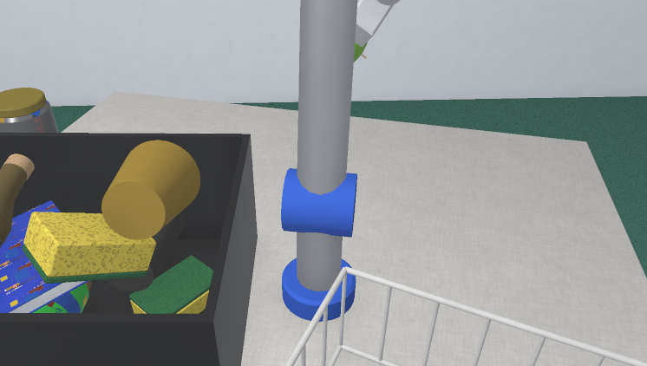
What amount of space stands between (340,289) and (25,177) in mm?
394

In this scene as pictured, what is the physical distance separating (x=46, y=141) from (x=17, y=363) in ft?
1.007

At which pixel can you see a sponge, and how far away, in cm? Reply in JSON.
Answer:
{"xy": [176, 290], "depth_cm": 60.2}

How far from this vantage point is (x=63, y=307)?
0.540 metres

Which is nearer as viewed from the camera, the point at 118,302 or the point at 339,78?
the point at 339,78

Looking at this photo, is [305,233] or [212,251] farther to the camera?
[212,251]

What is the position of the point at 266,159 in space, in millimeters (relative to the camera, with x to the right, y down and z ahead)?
(-102, -43, 914)

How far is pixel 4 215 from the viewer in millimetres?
534

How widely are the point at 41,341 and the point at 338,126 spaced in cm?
31.8

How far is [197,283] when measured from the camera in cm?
61.2

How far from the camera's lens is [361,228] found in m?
0.759

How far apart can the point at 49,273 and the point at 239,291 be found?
186 millimetres

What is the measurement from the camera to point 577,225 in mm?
777

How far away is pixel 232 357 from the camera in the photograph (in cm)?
49.8

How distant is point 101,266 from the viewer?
1.582 feet

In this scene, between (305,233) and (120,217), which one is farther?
(305,233)

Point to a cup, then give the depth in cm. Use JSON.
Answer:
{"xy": [150, 189], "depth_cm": 48.1}

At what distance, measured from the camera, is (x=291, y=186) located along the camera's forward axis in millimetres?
537

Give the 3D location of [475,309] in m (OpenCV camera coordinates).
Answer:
(0.139, 0.115, 0.469)
